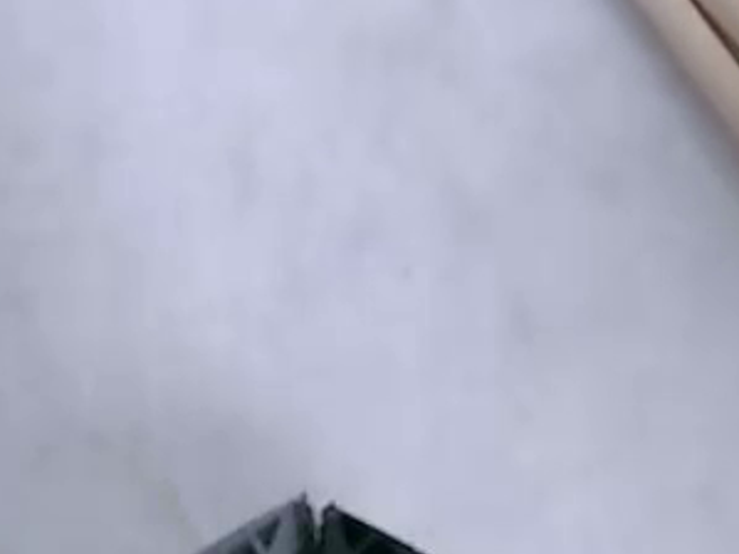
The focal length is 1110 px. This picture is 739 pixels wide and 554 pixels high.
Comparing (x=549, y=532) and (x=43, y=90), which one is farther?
(x=43, y=90)

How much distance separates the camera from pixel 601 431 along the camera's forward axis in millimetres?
160

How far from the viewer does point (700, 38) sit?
0.166 m

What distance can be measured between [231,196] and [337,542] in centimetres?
7.4

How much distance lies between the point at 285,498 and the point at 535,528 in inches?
1.49

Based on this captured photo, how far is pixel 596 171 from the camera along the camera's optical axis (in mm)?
167

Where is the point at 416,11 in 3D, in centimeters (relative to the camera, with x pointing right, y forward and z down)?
(0.7, 17.8, -4.2)

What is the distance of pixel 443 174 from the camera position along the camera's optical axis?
0.172m

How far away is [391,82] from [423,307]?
3.6cm

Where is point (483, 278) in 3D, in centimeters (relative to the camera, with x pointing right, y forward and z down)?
(1.7, 16.8, 0.0)

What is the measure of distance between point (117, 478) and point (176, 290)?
3.1 cm

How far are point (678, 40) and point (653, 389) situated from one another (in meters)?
0.052

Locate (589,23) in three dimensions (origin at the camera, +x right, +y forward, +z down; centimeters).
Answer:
(3.3, 17.1, -3.8)

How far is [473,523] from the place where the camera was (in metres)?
0.162

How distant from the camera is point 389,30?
0.178 meters

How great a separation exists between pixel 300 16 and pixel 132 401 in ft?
0.222

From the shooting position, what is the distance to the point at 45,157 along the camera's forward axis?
0.619ft

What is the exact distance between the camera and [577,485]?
159 millimetres

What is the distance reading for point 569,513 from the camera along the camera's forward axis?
159 millimetres

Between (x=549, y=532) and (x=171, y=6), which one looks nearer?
(x=549, y=532)
